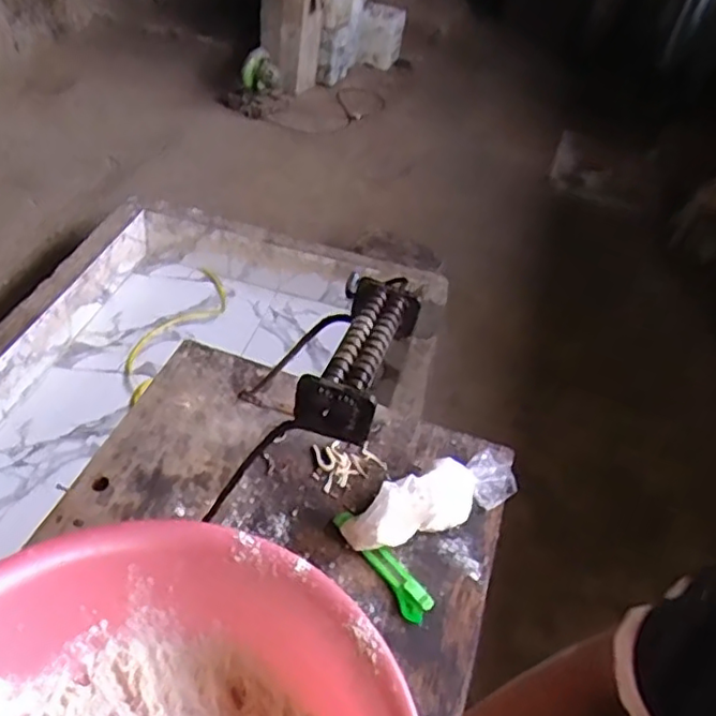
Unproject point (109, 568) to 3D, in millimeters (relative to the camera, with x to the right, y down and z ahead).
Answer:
(-219, 186, 609)

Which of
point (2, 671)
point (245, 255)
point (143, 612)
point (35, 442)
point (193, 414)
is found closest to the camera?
point (2, 671)

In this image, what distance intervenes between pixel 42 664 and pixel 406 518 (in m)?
0.37

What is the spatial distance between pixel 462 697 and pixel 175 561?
0.983 ft

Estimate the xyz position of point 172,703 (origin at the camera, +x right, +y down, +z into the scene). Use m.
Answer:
(-0.166, 0.308, 0.614)

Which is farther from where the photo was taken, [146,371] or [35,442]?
[146,371]

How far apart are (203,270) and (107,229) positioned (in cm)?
35.1

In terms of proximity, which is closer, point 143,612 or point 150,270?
point 143,612

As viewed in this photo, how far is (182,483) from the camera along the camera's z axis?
792mm

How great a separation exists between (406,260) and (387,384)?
0.46 meters

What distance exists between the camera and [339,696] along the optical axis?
0.57m

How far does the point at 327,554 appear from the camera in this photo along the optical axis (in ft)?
2.46

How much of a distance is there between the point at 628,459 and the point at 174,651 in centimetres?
145.5

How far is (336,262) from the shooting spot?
88.59 inches

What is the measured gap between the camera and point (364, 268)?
7.336ft

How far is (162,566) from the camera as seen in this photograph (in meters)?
0.62

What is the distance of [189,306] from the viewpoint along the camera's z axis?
2333 millimetres

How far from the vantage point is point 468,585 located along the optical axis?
746mm

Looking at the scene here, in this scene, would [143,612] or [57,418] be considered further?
[57,418]

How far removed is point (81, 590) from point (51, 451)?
1.30m

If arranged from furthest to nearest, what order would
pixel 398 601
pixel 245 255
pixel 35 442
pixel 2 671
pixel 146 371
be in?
pixel 245 255
pixel 146 371
pixel 35 442
pixel 398 601
pixel 2 671

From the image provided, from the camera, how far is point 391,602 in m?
0.72

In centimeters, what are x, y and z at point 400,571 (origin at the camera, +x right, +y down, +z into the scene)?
(4.5, 22.9, 73.8)
